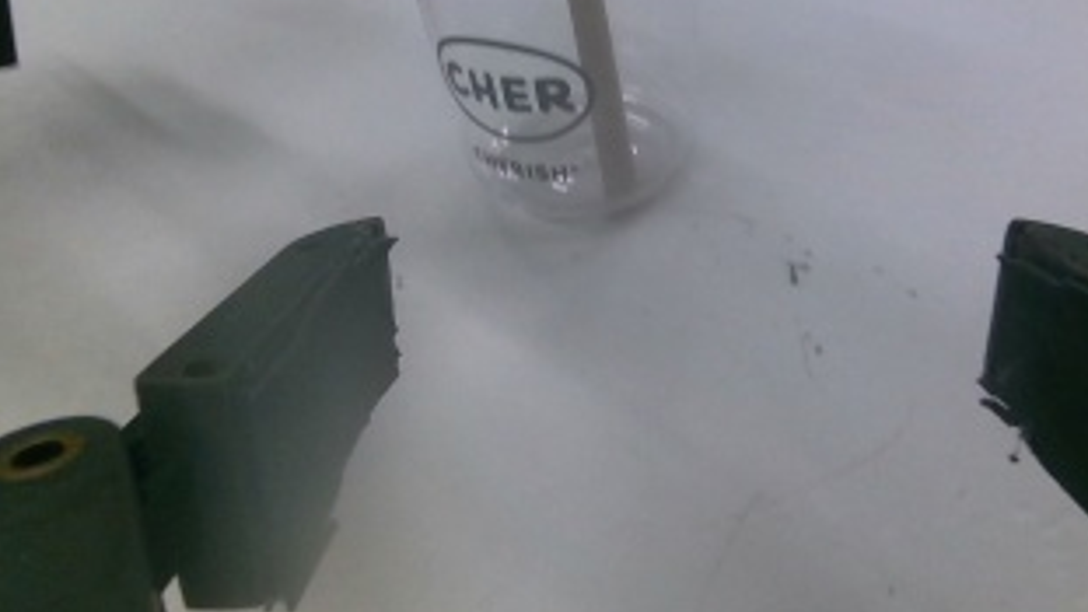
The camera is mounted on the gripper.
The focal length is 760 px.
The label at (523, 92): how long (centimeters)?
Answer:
I'd say 3.6 cm.
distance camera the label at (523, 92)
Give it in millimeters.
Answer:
I'd say 181 mm.
